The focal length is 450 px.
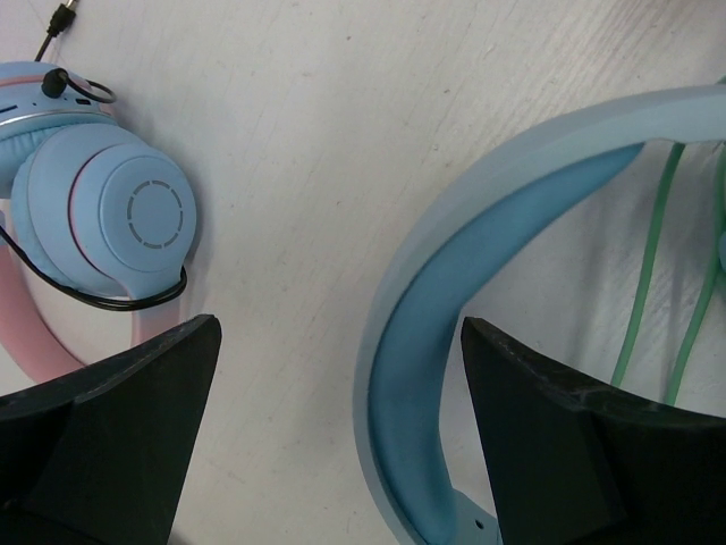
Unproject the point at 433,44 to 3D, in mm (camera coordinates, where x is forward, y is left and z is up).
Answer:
(196, -35, 103)

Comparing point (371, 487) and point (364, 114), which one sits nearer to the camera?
point (371, 487)

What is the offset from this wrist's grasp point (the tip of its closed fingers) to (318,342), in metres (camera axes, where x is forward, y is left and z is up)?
(0.095, 0.015, -0.019)

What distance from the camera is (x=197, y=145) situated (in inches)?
9.99

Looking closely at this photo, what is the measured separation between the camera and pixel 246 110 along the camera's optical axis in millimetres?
238

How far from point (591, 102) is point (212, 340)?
171mm

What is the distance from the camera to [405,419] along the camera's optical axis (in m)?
0.144

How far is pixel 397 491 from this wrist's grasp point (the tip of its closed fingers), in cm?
6.0

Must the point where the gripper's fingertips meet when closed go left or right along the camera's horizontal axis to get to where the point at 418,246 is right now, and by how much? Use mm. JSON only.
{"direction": "right", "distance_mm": 22}

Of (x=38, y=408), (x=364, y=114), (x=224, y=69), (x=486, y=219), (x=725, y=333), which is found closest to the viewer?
(x=38, y=408)

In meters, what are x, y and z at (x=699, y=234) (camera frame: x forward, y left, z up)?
(0.171, -0.134, 0.016)

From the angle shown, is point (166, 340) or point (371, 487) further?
point (371, 487)

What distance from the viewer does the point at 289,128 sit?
0.230 metres

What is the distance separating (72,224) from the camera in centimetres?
19.6

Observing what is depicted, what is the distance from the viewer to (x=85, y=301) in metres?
0.219

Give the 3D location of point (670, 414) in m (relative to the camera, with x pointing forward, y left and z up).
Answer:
(0.069, -0.050, -0.022)

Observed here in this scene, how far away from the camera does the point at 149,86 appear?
0.260 meters

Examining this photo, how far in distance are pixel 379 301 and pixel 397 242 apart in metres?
0.094

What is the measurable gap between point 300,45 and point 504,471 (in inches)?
8.15

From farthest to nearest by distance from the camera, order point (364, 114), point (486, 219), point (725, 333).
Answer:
1. point (364, 114)
2. point (725, 333)
3. point (486, 219)

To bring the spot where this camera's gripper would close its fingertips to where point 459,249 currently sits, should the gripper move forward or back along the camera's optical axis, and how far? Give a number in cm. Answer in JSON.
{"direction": "back", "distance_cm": 3.3}

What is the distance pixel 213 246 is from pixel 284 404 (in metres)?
0.101

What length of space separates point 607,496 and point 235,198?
22.5cm

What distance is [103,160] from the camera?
200 mm

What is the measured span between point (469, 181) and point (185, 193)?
6.61 inches

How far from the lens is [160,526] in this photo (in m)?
0.109
